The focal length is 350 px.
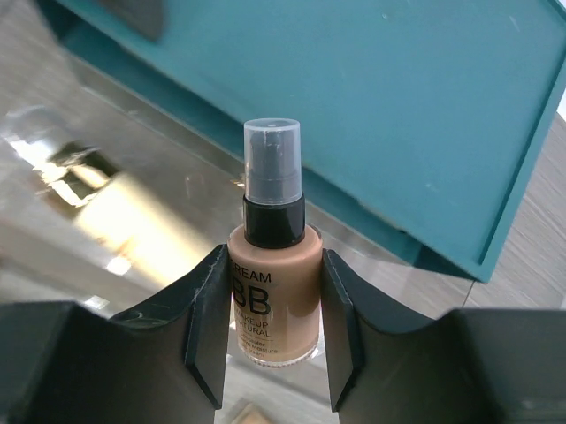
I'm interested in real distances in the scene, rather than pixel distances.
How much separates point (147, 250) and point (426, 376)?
18.6 cm

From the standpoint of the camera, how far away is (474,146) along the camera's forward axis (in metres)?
0.245

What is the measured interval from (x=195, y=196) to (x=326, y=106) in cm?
17.6

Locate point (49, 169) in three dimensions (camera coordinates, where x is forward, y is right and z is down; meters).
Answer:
(0.187, -0.128, -0.023)

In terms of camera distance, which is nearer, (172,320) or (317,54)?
(172,320)

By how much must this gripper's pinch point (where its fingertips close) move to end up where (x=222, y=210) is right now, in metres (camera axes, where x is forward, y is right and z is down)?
(0.192, -0.058, -0.019)

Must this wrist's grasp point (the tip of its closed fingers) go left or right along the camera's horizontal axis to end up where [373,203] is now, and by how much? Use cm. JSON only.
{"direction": "right", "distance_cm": 5.8}

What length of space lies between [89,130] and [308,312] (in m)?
0.272

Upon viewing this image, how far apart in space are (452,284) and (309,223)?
0.218m

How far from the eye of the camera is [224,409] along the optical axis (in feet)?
1.120

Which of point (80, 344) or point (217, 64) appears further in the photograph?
point (217, 64)

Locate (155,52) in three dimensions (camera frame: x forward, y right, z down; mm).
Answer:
(170, -64, -79)

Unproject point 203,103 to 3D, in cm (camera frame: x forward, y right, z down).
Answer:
(24.7, -5.7, -7.7)

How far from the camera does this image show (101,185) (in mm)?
193

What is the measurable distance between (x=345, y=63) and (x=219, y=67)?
0.077 m

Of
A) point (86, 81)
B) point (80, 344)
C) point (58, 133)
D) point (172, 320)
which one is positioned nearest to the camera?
point (80, 344)

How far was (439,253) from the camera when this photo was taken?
230 millimetres

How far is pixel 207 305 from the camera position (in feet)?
0.280

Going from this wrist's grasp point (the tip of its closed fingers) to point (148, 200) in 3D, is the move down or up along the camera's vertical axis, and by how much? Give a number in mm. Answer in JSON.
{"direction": "up", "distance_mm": 24}

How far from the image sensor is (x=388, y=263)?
16.21 inches

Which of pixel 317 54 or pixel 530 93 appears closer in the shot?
pixel 317 54

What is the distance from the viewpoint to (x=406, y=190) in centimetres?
22.4

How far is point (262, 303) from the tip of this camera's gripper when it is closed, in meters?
0.033

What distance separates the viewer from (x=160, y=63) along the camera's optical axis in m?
0.170

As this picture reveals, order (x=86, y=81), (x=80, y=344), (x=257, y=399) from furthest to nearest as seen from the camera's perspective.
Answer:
(x=257, y=399), (x=86, y=81), (x=80, y=344)

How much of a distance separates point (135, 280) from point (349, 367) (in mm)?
285

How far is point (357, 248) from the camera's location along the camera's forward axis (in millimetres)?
397
